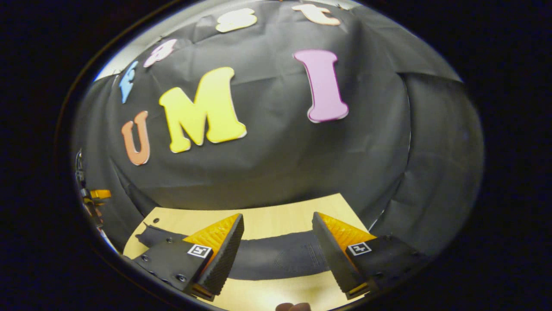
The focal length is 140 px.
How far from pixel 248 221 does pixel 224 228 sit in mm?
454

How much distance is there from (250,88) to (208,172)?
39.3cm

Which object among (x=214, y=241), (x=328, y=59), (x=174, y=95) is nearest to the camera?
(x=214, y=241)

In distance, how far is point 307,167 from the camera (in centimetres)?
52.0

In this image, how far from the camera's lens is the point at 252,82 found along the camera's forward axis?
39.8 centimetres

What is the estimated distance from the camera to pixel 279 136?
1.506ft

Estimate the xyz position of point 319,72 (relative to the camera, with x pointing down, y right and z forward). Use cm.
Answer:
(-34.3, 14.7, 37.8)

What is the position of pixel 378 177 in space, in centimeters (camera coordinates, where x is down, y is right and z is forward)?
(9.8, 47.9, 51.8)

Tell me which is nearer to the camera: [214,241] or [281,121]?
[214,241]

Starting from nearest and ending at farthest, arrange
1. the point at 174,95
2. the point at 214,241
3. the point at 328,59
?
the point at 214,241 < the point at 328,59 < the point at 174,95

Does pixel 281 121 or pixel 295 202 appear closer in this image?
pixel 281 121

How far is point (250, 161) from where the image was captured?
48.5cm

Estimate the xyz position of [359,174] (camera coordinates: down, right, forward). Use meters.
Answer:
(0.075, 0.364, 0.536)

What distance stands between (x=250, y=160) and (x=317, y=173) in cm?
26.7

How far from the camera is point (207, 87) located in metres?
0.396

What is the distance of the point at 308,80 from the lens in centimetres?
38.9

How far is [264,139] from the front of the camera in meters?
0.460

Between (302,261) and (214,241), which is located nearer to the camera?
(214,241)

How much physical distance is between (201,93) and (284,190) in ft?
1.799

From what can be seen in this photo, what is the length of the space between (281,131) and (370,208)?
2.177 feet

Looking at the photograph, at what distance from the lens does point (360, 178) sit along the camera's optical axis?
1.772 feet

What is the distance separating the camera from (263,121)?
440 millimetres

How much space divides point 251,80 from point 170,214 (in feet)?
2.823
